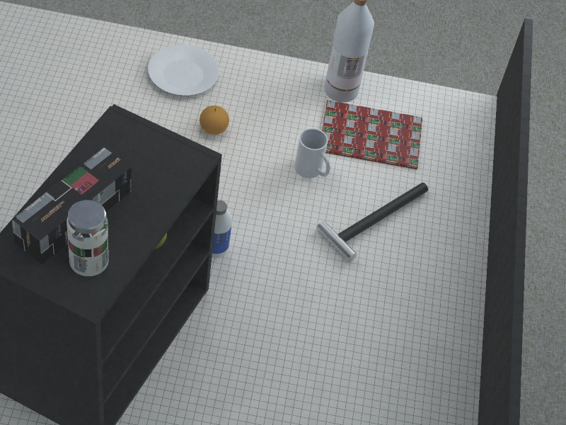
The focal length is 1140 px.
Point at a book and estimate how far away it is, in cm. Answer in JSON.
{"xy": [372, 134], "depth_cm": 279.1}
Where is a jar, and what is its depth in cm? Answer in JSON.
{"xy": [88, 238], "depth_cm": 183.5}
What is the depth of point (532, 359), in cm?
325.1
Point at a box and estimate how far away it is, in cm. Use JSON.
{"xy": [54, 205], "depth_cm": 192.3}
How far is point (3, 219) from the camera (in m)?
2.530
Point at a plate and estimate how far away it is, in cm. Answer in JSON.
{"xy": [183, 69], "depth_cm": 286.5}
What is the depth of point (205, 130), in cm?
272.2
